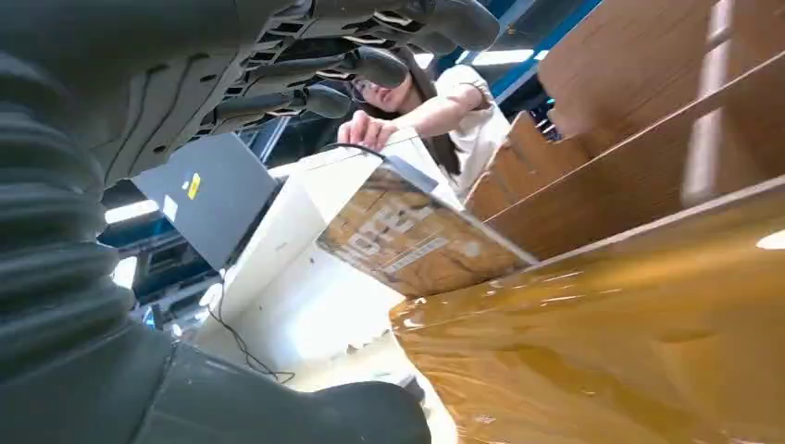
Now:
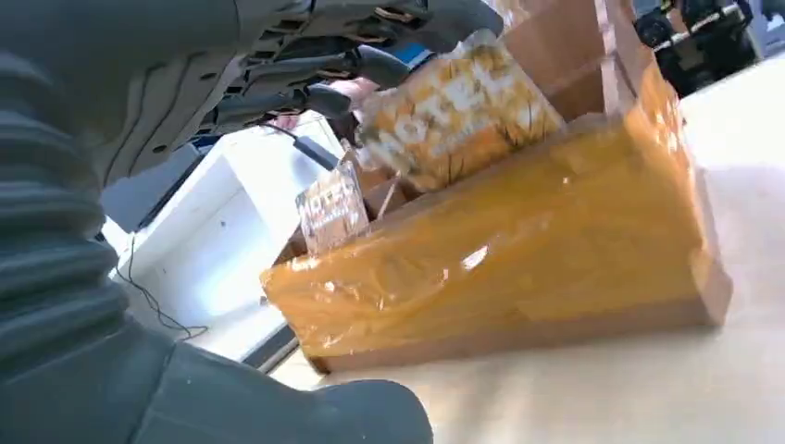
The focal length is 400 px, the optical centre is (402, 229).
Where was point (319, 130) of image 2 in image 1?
[413, 152]
